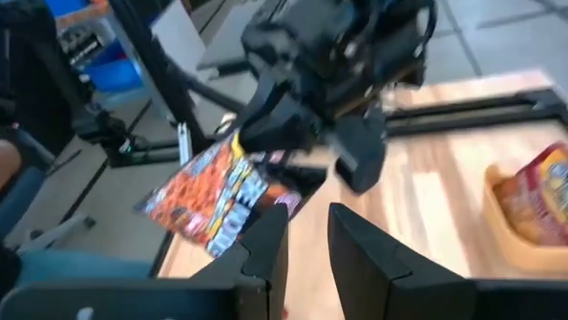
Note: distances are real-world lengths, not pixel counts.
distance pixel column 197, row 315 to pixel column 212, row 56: 1099 millimetres
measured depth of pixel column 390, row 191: 547 millimetres
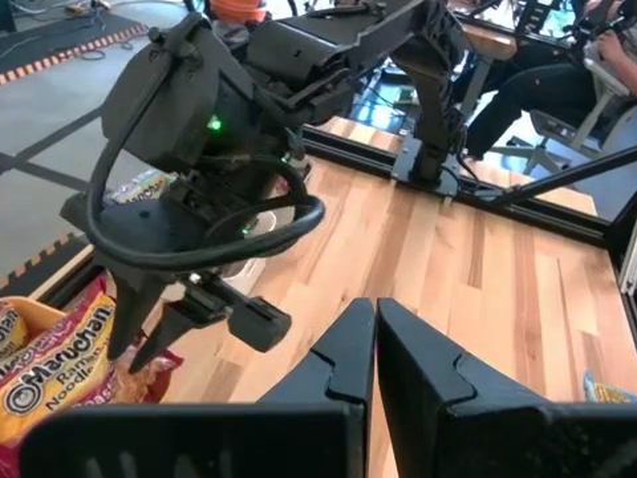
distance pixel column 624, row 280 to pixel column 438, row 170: 366 millimetres
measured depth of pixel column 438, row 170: 796 millimetres
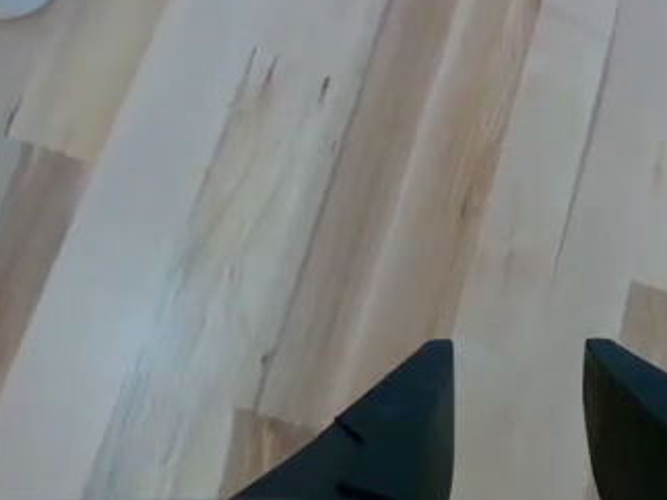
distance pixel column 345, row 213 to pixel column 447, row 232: 50 millimetres
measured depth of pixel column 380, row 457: 67 millimetres
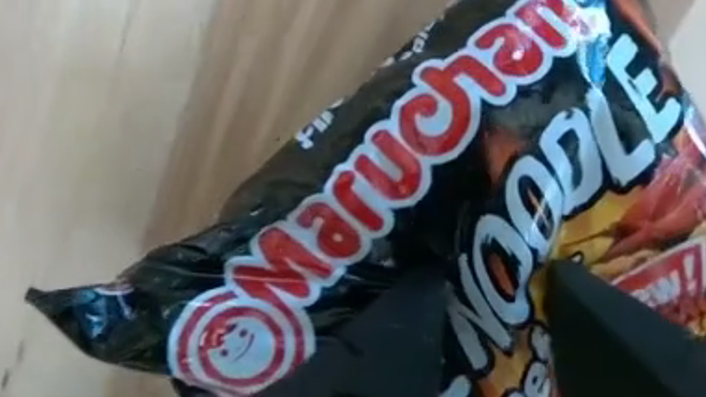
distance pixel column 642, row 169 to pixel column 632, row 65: 17 millimetres
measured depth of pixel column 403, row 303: 86 millimetres
